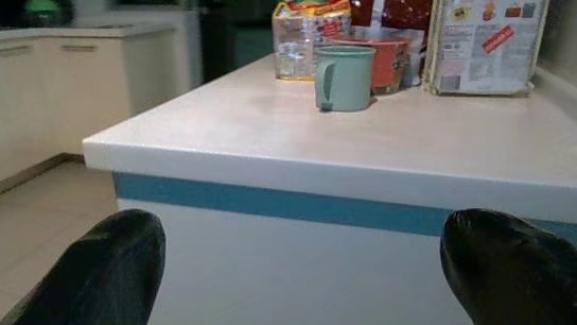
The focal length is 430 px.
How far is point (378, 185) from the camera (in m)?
0.39
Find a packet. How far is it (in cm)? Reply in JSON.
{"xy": [489, 15], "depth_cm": 60.0}
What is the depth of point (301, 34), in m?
0.77
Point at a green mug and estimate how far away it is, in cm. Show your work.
Location: (343, 75)
Opposite edges: (315, 75), (372, 75)
Size in pixels = 372 - 315 = 57 px
Physical size: about 7.6 cm
Depth = focal length * physical size / size in pixels = 430 * 7.6 / 57 = 57.3 cm
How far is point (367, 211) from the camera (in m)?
0.41
